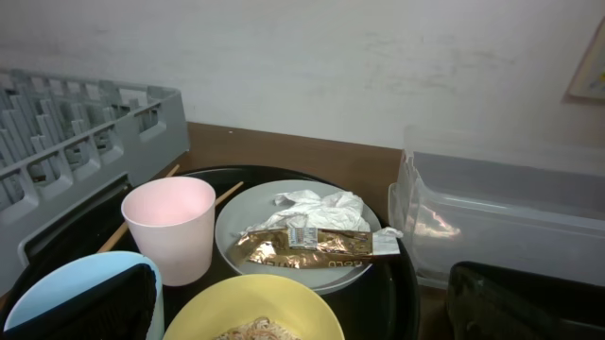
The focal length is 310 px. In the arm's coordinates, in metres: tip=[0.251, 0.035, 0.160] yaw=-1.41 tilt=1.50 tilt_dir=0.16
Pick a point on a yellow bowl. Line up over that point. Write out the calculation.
Yellow bowl: at (247, 297)
Spot straight below the gripper: below the image
Error right in the image ~ -0.035 m
Error up in the image ~ 0.102 m
Image right, in the arm's axes = (cos(yaw), sin(yaw)) = (cos(-1.41), sin(-1.41)) = (0.160, -0.987)
Image up, in the arm's axes = (-sin(yaw), cos(yaw)) = (0.987, 0.160)
Move = error right * image right + error up * image up = -0.035 * (0.160, -0.987) + 0.102 * (0.987, 0.160) = (0.095, 0.051) m
Target = tip + move = (0.251, 0.035) + (0.095, 0.051) = (0.346, 0.086) m
Distance to move = sqrt(0.095**2 + 0.051**2) = 0.108 m
Already lined up (within 0.02 m)? 0.108 >= 0.02, so no
